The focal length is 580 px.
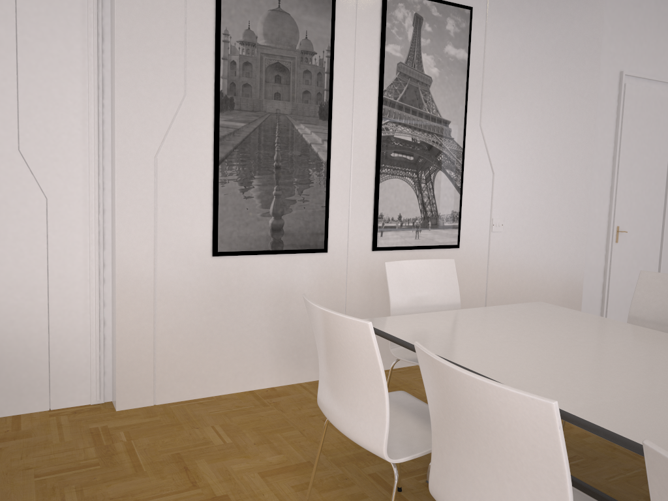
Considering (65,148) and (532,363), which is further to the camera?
(65,148)

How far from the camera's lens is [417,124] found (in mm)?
4096

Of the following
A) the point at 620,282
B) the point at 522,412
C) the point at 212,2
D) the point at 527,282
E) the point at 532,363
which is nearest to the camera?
the point at 522,412

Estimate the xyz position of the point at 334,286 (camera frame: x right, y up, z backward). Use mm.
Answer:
(7, -324, -3928)

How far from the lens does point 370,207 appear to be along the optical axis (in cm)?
400

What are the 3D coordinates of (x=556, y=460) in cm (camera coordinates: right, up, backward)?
(47, -47, -122)

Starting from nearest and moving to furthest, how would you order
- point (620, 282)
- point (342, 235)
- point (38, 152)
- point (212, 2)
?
point (38, 152)
point (212, 2)
point (342, 235)
point (620, 282)

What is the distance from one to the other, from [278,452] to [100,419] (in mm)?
1071

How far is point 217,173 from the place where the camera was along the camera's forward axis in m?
3.45

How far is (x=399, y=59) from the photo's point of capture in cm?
397

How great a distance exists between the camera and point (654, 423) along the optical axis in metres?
1.59

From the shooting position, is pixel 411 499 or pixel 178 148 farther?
pixel 178 148

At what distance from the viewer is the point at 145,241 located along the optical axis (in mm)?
3296

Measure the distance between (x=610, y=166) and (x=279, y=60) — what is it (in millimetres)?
3509

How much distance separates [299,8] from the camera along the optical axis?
358 cm

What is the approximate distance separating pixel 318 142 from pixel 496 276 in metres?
1.91

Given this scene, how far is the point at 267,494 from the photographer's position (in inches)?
98.1

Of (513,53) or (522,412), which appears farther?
(513,53)

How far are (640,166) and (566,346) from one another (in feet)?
13.2

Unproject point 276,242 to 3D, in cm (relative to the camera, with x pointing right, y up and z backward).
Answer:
(-37, -3, -367)

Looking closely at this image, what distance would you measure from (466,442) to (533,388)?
0.48 m

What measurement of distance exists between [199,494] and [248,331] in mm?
1283

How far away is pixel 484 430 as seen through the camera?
4.49 ft
